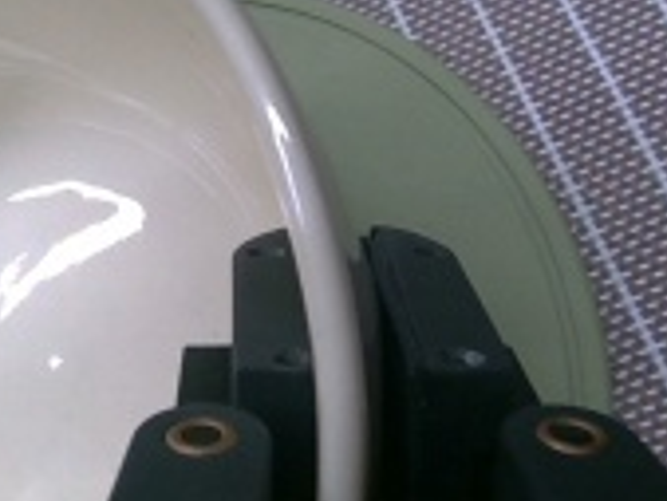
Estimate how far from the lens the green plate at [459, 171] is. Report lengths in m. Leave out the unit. 0.142
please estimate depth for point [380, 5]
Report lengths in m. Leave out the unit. 0.157
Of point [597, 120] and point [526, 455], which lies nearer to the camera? point [526, 455]
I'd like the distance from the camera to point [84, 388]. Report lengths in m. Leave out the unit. 0.158
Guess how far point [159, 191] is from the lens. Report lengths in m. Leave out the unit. 0.158
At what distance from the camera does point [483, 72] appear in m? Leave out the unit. 0.149
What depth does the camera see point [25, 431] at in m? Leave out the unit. 0.160
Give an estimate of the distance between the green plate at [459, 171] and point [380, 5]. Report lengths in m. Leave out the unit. 0.037
